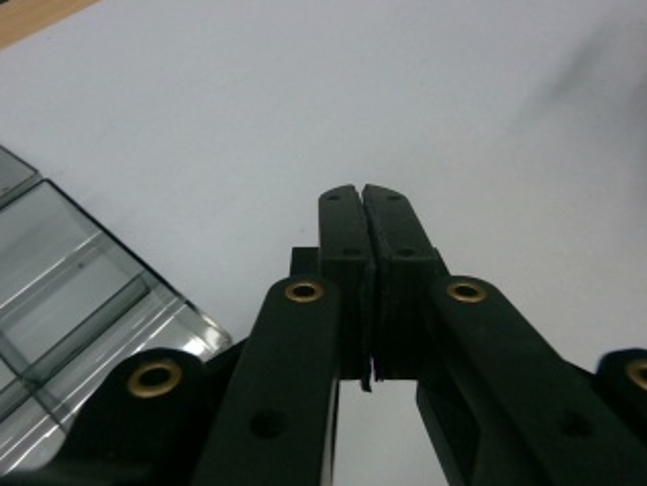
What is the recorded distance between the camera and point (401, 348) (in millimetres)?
88

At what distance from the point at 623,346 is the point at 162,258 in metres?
0.231

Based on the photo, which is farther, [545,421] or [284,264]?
[284,264]

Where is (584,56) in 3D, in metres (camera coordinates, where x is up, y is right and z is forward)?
(0.142, 0.199, 0.333)

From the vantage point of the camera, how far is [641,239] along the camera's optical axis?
240 millimetres

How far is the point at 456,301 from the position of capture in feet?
0.244

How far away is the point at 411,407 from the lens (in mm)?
190

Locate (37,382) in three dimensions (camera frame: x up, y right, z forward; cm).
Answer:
(-6.1, -12.4, 19.1)

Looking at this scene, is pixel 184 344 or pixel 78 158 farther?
pixel 78 158

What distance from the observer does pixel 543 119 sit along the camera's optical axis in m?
0.294

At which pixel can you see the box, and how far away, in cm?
(17, 305), 21.5 cm

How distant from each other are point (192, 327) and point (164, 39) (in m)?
0.247

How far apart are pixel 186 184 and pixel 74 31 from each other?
20.1cm

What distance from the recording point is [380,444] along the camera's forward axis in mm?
182

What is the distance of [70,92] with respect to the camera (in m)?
0.307

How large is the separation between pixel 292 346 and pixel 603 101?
0.332 metres

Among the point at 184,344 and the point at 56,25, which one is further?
the point at 56,25

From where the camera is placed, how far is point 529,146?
27.9 cm
